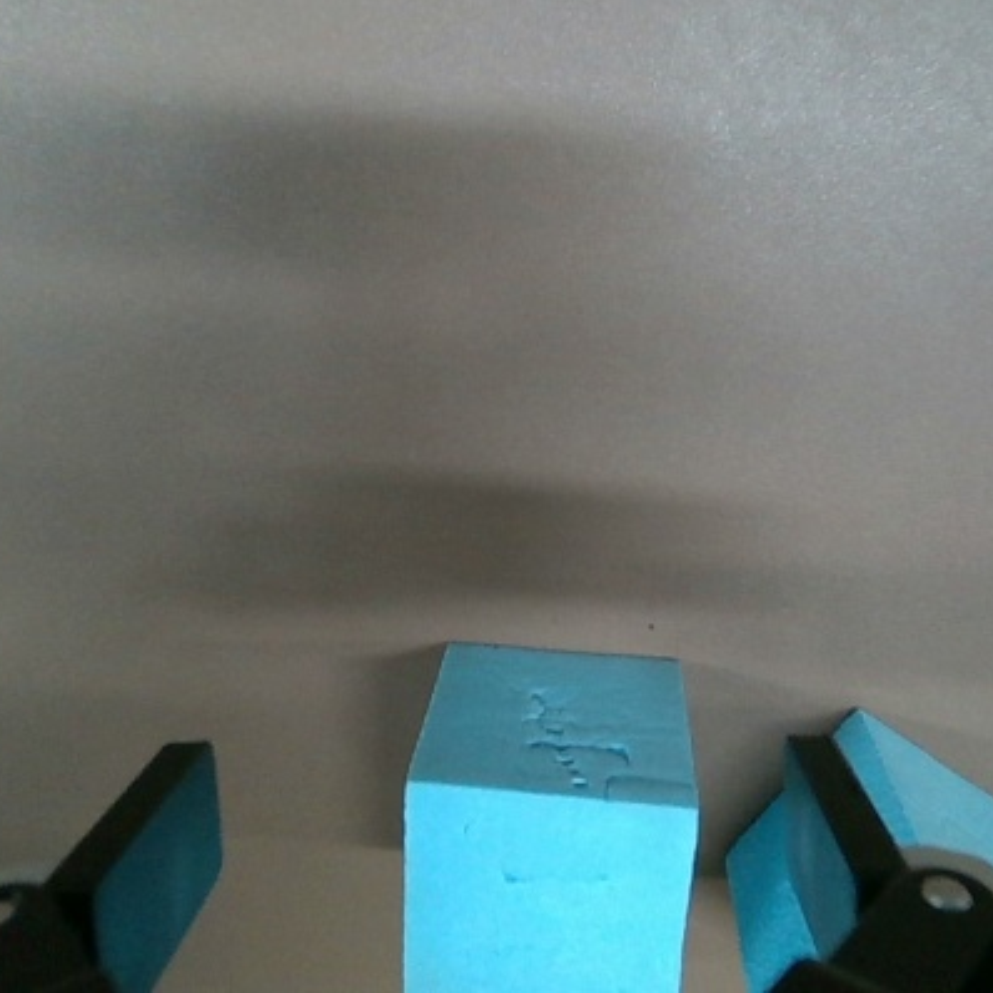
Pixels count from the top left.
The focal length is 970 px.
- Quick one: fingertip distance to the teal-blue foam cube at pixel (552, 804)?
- About 4.6 cm
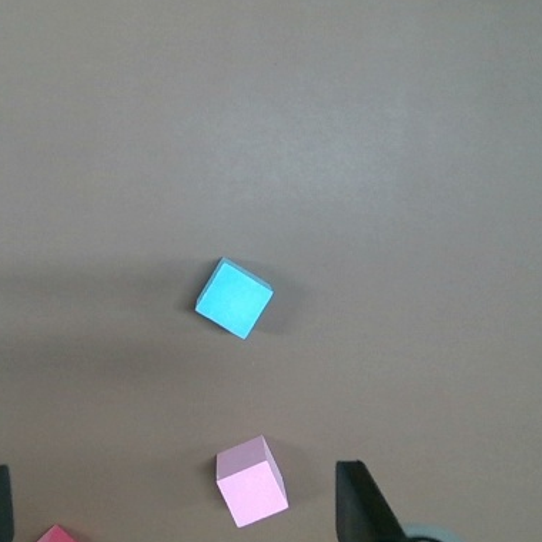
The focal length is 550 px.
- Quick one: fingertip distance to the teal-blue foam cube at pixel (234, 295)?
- About 40.7 cm
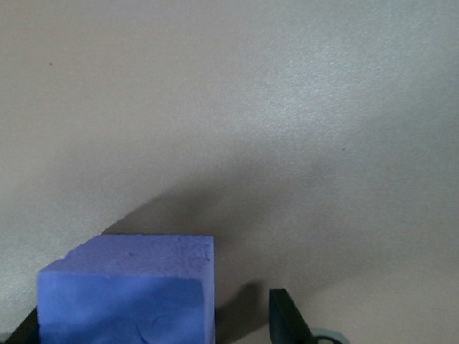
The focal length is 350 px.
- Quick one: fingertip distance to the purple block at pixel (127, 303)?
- About 5.8 cm
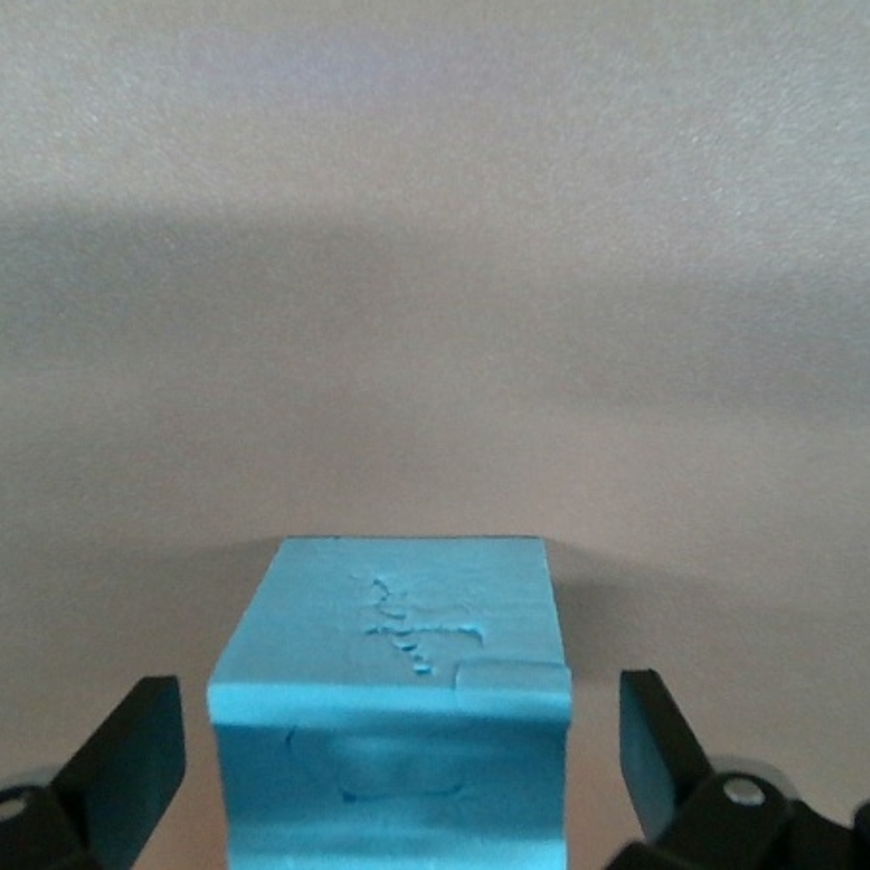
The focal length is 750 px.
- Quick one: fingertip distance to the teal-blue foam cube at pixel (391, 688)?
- About 4.6 cm
